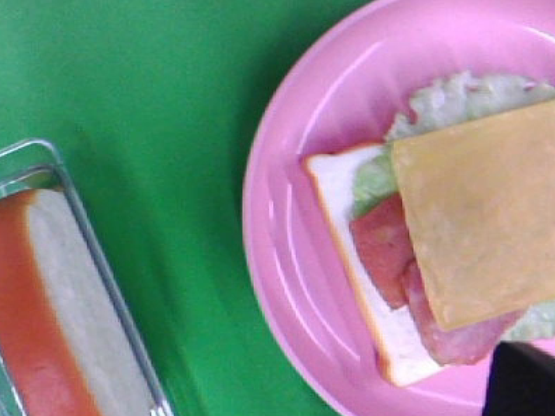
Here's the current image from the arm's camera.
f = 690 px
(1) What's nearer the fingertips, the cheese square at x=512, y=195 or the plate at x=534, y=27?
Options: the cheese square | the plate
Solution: the cheese square
